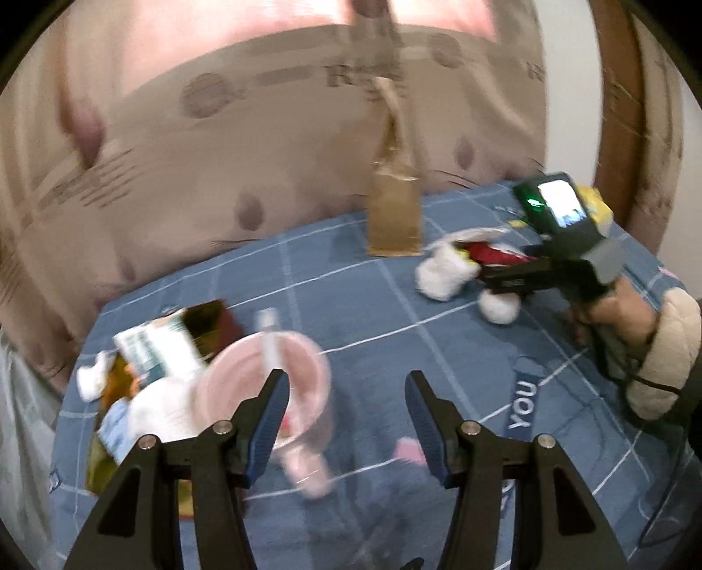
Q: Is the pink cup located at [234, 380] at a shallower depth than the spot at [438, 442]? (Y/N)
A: N.
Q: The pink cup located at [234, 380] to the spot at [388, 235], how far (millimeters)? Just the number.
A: 264
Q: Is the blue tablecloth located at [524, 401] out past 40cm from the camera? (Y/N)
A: N.
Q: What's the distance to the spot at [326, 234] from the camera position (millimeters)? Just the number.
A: 442
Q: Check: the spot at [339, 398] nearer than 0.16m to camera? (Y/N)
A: N.
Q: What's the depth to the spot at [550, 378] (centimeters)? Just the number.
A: 19.6
